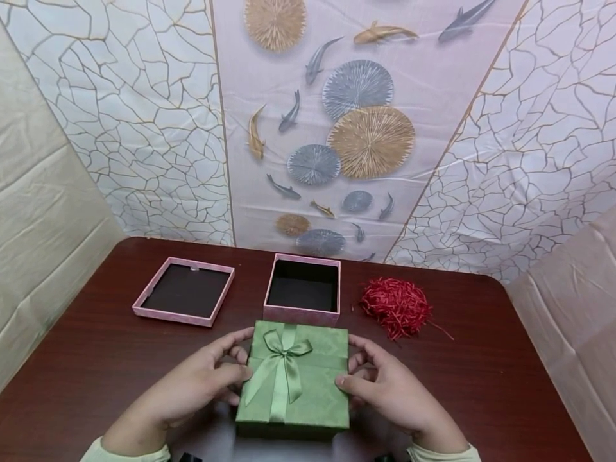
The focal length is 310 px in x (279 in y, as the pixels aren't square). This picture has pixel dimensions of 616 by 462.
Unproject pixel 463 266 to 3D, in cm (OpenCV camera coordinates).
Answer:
(42.0, 10.6, 81.5)

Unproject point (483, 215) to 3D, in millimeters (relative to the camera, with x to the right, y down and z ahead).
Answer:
(381, -36, 653)

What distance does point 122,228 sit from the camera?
78.7cm

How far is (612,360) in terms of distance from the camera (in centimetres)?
48.3

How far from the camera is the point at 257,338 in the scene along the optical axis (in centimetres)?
47.6

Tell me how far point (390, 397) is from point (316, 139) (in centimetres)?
44.9

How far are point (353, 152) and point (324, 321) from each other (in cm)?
36.1

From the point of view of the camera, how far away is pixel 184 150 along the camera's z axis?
0.582 metres

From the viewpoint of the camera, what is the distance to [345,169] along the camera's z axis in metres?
0.583

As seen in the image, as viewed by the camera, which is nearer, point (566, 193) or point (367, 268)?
point (566, 193)

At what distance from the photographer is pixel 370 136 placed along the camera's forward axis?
20.77 inches

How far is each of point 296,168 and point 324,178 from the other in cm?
5.9

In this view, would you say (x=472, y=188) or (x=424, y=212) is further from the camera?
(x=424, y=212)

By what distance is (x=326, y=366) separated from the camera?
1.519 ft

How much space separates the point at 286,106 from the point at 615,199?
0.602 metres

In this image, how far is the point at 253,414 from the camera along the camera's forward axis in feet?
1.337

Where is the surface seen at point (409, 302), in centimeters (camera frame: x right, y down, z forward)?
(22.2, 17.2, 66.2)

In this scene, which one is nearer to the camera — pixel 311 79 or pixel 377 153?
pixel 311 79

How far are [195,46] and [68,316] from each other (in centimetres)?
61.1

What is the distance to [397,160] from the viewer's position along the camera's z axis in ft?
1.847

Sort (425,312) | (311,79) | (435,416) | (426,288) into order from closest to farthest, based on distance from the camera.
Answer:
(435,416), (311,79), (425,312), (426,288)

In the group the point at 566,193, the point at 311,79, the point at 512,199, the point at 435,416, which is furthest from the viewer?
the point at 512,199

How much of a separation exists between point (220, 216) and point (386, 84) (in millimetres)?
462
